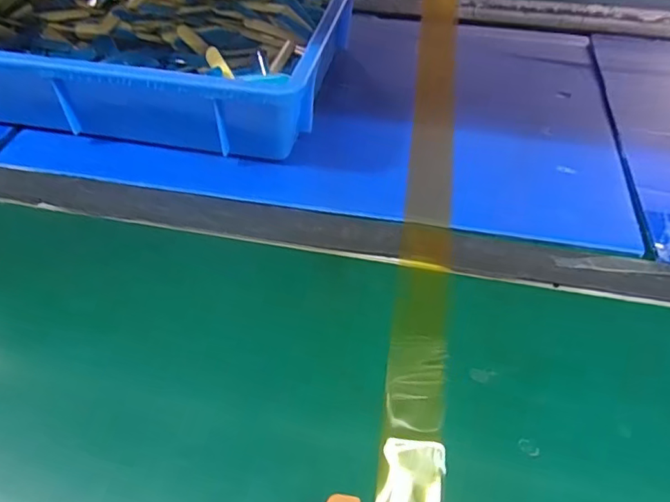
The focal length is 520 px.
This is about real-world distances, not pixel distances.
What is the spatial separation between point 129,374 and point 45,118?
32.0cm

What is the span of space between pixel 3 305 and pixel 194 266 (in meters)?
0.14

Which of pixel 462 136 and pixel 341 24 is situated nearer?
pixel 462 136

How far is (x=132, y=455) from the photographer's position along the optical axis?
0.29 meters

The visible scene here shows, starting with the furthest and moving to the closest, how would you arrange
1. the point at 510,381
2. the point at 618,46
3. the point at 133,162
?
the point at 618,46, the point at 133,162, the point at 510,381

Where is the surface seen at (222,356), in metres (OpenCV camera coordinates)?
(-0.077, 0.073, 0.343)

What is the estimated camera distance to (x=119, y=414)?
30.6cm

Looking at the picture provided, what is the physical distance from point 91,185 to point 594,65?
0.55 m

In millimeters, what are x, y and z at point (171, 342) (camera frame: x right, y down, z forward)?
(-114, 64, 346)

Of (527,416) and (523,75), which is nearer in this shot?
(527,416)

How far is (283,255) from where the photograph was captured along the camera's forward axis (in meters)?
0.41

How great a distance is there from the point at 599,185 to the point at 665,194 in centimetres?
5.2

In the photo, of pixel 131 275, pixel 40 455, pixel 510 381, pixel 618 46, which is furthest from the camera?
pixel 618 46

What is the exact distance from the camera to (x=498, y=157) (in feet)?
1.60

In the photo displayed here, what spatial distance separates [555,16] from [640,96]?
204 millimetres

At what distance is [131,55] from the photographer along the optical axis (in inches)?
22.32

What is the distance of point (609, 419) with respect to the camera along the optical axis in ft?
1.02

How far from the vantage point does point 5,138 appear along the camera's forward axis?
50.2 centimetres

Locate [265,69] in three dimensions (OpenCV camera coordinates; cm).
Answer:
(-7.0, -17.3, 52.3)

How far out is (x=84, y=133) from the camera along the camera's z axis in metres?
0.50

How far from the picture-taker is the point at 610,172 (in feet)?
1.59

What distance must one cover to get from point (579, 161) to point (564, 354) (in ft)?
0.73
